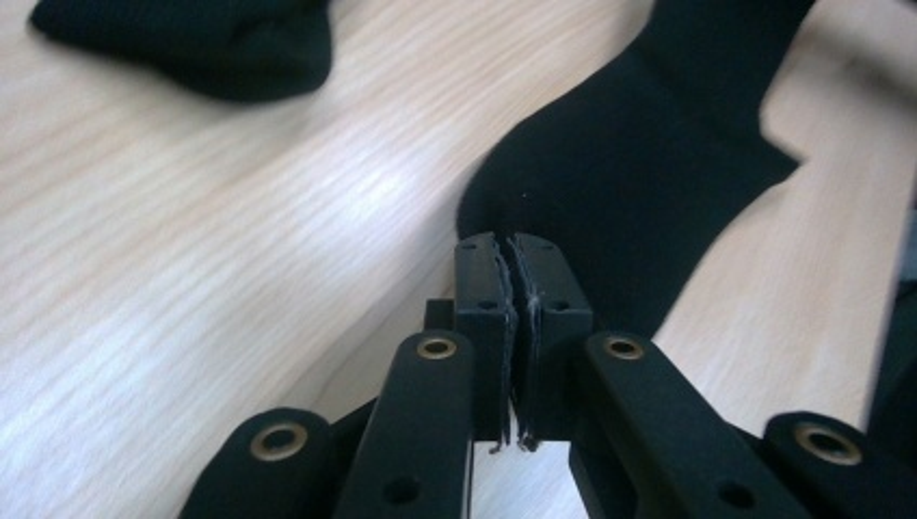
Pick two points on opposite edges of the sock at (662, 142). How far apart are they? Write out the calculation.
True span: about 8.4 cm
Edge pixels: (589, 79), (740, 208)
Span in the image = sqrt((740 - 589)^2 + (208 - 79)^2) = 199 px
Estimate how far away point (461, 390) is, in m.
0.064
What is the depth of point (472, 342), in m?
0.081
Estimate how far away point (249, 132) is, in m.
0.157
